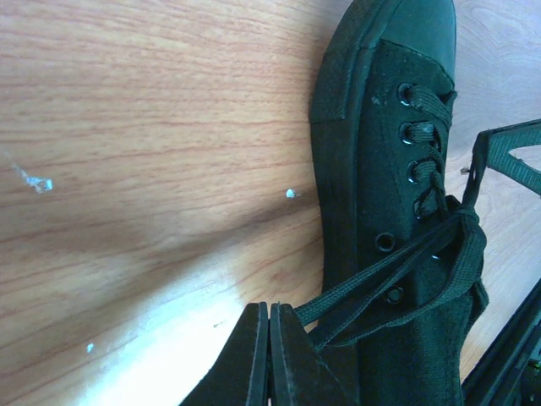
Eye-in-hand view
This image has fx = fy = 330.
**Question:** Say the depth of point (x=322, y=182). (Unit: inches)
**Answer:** 6.2

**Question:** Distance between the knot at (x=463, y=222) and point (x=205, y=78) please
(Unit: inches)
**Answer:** 4.7

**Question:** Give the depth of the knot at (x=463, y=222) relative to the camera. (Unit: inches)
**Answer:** 5.4

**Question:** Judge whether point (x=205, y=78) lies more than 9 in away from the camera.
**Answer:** No.

